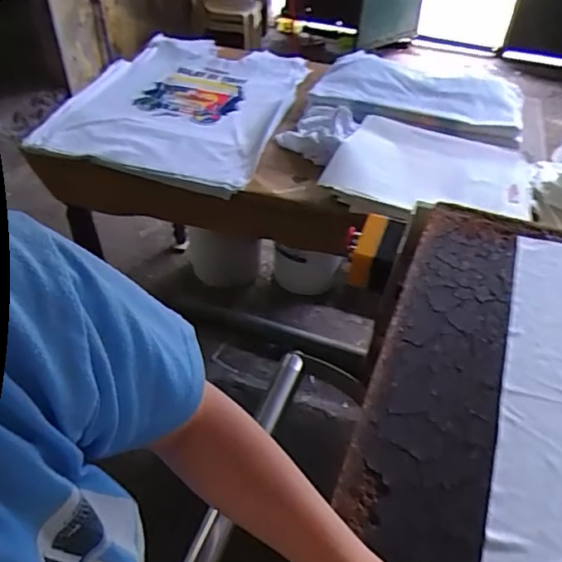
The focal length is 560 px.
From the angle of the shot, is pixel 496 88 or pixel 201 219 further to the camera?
pixel 496 88

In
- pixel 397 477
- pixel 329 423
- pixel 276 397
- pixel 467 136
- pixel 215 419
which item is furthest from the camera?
pixel 329 423

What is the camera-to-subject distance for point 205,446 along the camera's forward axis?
40.3 cm

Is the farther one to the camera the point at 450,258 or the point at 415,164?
the point at 415,164

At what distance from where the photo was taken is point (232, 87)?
1635 millimetres

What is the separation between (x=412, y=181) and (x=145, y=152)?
63.6 centimetres

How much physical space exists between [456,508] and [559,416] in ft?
0.569

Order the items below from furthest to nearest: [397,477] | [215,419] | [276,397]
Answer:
[276,397], [397,477], [215,419]

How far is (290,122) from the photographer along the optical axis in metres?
1.536

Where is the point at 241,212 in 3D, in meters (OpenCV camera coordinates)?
(-0.091, -0.158, 1.300)

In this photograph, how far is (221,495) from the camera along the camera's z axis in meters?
0.410

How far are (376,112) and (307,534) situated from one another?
1263 millimetres

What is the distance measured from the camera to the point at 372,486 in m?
0.549

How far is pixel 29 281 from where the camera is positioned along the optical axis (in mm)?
219

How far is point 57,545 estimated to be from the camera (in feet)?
0.820

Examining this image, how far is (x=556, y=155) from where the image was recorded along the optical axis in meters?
1.523

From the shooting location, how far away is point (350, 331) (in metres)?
2.002

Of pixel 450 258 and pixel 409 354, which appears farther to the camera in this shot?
pixel 450 258

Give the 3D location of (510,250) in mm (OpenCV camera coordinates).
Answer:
(330, -44, 811)

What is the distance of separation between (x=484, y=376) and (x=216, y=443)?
372mm

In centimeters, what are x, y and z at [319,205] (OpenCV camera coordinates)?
(8.5, -16.7, 123.8)

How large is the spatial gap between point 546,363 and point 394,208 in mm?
567

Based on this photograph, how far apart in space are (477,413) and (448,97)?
3.964 ft
